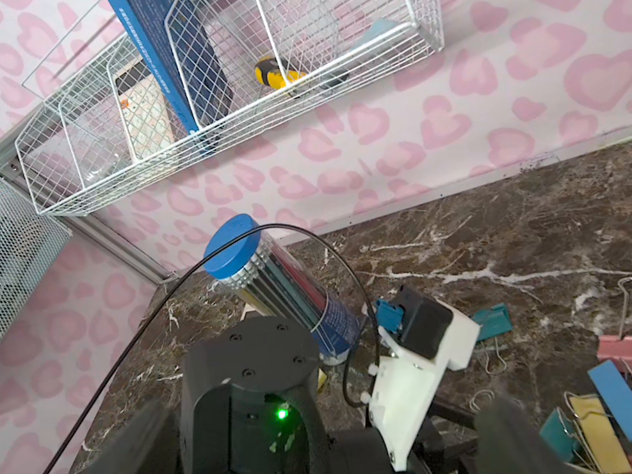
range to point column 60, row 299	85.8 centimetres
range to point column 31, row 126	67.6 centimetres
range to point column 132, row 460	8.1 centimetres
